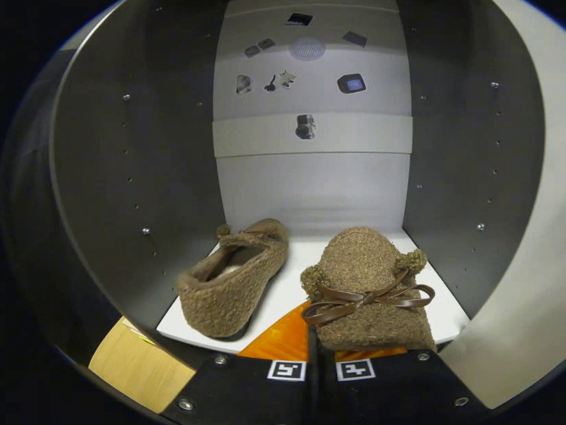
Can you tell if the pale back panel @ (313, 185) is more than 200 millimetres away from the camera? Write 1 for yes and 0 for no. 1
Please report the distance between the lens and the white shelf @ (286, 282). 274 millimetres.
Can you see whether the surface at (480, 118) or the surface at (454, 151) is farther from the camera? The surface at (454, 151) sits farther back.
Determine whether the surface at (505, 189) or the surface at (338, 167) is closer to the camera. The surface at (505, 189).
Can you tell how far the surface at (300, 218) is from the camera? It's about 403 millimetres away.
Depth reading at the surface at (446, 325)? Looks like 156 millimetres.
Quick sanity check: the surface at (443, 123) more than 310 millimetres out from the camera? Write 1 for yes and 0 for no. 0
